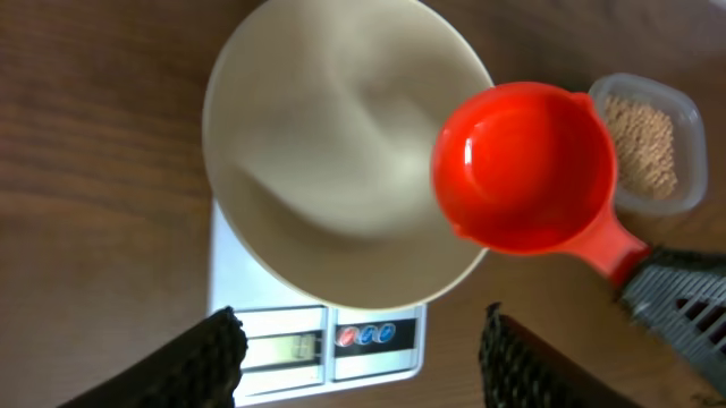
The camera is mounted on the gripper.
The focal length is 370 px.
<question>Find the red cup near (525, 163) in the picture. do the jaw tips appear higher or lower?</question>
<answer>lower</answer>
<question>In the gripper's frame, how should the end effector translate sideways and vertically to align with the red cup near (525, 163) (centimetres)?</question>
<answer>6.2 right and 2.4 up</answer>
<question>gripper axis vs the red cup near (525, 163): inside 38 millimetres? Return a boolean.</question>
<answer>false</answer>
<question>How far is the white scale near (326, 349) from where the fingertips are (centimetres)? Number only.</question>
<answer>17.0</answer>
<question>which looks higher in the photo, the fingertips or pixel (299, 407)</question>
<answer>the fingertips</answer>
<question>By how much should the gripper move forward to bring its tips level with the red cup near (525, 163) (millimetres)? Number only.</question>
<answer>64</answer>
